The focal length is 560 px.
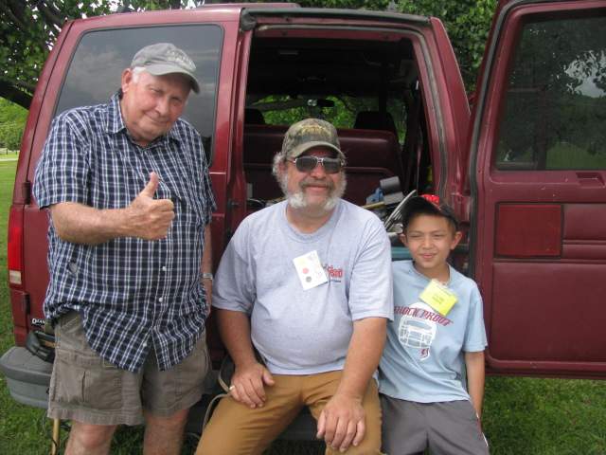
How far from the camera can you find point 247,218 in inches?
89.5

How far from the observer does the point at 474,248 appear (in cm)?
217

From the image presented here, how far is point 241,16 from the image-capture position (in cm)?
244

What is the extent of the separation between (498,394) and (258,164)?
2186mm

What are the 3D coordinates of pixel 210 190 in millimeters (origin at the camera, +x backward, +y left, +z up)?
(-2197, 365, 148)

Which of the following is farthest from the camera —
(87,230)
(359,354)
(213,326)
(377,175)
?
(377,175)

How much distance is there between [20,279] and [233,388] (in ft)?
3.23

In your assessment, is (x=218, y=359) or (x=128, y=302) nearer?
(x=128, y=302)

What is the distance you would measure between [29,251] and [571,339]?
7.08 ft

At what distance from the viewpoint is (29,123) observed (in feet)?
7.84

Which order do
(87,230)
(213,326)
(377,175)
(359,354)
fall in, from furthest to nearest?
(377,175) → (213,326) → (359,354) → (87,230)

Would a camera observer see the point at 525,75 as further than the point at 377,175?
No

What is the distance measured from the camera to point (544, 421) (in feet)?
10.3

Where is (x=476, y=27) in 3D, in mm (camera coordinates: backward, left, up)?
(-5273, -1649, 1901)

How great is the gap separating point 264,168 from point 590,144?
2266 millimetres

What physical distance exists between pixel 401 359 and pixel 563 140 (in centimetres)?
104

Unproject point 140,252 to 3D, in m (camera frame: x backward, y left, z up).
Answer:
(-1.87, 0.55, -0.08)

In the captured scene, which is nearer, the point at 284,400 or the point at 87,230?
the point at 87,230

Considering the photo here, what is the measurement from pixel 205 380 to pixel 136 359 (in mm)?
411

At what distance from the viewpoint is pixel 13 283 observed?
7.57 ft

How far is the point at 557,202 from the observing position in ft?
6.82

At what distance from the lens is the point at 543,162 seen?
7.00ft

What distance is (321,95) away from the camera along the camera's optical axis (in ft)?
17.7
